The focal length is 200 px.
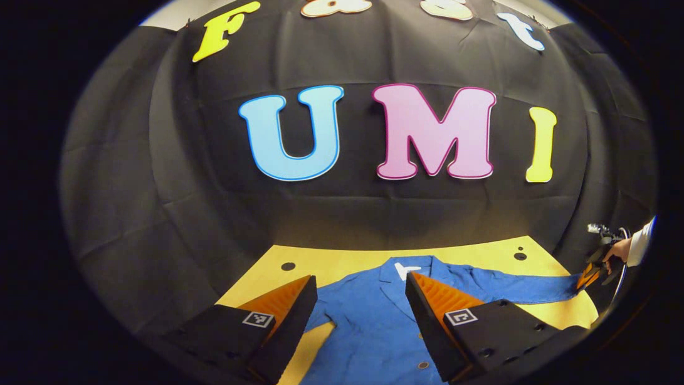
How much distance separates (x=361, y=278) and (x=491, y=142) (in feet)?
1.981

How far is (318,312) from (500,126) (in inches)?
30.28

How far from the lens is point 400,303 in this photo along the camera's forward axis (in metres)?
0.430

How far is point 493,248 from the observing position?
56.5cm

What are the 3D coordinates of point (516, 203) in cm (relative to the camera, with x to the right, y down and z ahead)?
(59.8, 4.7, 49.8)

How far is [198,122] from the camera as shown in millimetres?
596

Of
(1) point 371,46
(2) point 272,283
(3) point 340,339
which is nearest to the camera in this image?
(3) point 340,339

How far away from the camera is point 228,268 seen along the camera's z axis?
2.625ft

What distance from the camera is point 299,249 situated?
2.574 ft

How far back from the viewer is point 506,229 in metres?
0.553

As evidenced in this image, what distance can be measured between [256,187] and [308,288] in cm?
62.2

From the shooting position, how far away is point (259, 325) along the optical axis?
6.6 centimetres

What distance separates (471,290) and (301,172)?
25.72 inches

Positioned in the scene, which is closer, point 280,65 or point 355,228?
point 280,65

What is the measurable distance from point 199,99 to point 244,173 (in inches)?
15.96

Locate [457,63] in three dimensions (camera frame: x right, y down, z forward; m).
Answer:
(0.308, -0.405, 0.372)

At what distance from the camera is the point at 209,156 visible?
658 millimetres

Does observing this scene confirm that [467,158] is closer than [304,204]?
Yes

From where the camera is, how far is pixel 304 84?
0.492 metres

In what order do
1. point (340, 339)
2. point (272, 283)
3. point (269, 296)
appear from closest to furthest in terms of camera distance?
point (269, 296)
point (340, 339)
point (272, 283)

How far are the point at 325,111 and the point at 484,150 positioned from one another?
472mm

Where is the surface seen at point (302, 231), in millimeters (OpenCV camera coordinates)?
(-149, 166, 729)
